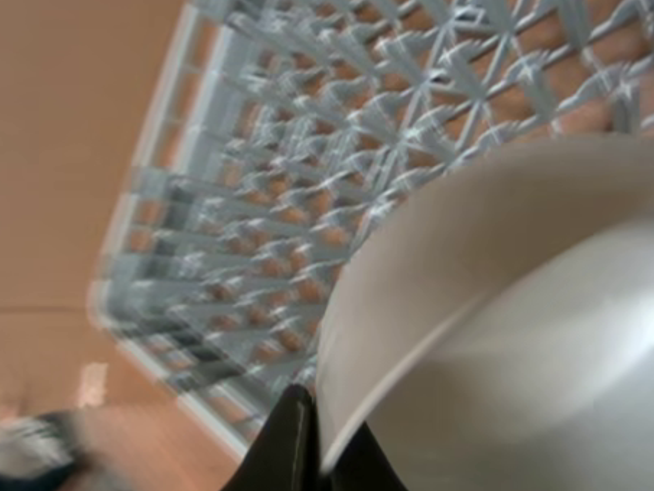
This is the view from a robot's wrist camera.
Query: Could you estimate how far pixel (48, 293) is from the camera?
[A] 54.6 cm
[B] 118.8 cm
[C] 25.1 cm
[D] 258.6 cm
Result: A
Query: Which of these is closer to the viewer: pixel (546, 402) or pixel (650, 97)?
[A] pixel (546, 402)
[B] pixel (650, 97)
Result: A
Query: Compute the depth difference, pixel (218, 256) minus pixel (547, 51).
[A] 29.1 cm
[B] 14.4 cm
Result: B
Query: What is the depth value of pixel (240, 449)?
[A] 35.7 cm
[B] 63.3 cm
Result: A
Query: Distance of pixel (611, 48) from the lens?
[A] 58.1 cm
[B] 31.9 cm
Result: B
